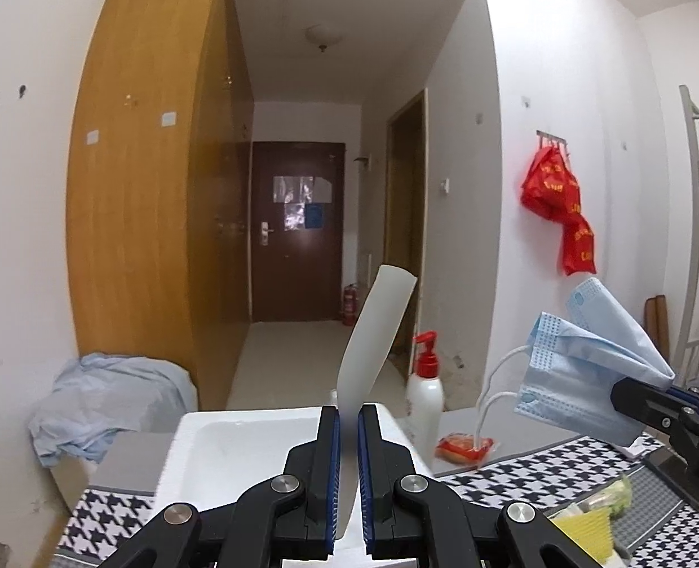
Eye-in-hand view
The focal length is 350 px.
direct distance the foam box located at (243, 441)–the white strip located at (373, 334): 0.21 m
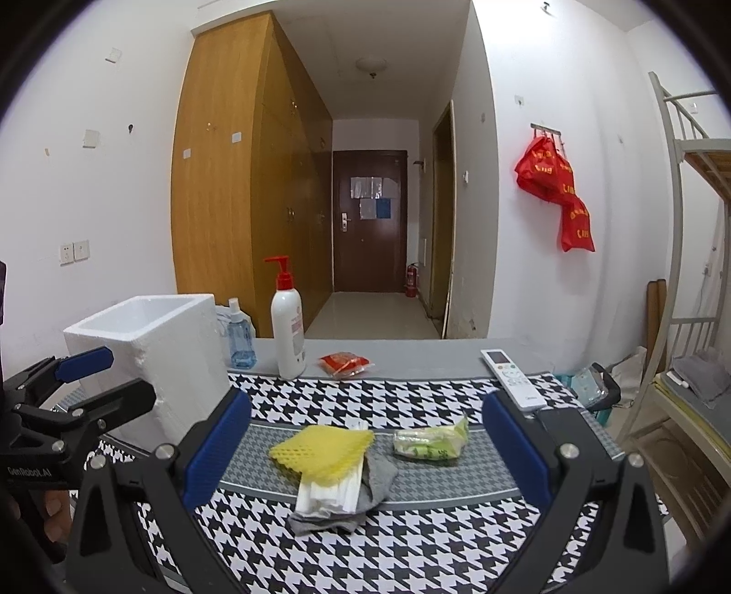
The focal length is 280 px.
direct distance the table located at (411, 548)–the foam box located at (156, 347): 0.31 m
